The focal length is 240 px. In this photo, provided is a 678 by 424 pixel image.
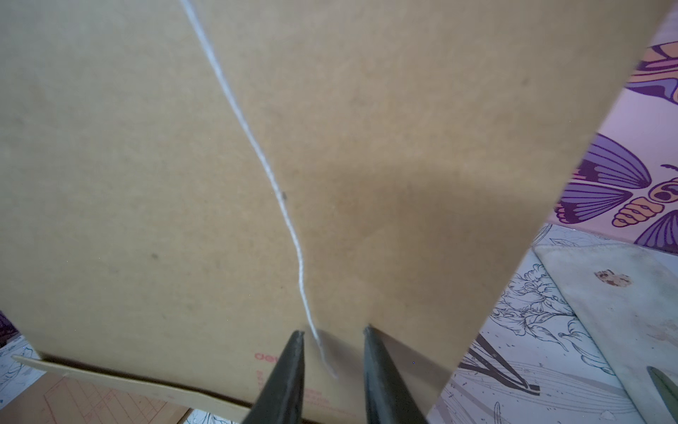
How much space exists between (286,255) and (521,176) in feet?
0.225

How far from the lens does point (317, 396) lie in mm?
123

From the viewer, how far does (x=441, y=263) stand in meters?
0.071

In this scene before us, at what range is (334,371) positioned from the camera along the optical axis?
0.108 meters

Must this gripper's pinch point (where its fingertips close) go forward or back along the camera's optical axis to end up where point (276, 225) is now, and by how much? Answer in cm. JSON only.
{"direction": "back", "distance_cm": 2.0}

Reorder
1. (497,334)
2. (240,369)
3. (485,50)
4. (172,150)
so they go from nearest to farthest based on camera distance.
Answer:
(485,50) → (172,150) → (240,369) → (497,334)

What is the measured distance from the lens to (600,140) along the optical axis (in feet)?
1.136

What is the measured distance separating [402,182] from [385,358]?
53 mm

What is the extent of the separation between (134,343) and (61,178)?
101 mm

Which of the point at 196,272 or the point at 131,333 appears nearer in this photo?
the point at 196,272

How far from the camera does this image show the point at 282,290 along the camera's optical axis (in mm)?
89

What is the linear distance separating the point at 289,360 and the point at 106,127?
85mm

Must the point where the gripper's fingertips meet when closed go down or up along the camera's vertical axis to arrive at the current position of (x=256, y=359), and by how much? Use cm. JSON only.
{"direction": "down", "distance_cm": 1.9}

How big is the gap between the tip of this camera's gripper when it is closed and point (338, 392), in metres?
0.040

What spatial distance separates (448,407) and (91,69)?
1.121 feet

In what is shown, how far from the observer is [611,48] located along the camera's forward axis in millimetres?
45

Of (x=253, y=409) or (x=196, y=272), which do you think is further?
(x=196, y=272)

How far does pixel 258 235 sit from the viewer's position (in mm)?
78

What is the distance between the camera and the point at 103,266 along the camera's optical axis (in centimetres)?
10.3

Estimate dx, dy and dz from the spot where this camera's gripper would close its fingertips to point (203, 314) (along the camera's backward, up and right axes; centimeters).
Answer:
(-1.2, 0.6, -5.9)

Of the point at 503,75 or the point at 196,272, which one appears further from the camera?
the point at 196,272

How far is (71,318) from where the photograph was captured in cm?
13.5

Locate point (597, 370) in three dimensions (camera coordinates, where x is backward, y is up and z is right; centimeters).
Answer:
(-24.9, -15.9, 27.7)

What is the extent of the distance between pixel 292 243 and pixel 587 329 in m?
0.385

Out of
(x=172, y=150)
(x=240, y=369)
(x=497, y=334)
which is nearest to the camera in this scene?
(x=172, y=150)

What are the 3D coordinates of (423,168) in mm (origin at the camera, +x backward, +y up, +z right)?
(-60, 9, 23)

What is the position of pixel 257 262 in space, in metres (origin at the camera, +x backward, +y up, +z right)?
(-0.085, -0.018, -0.027)
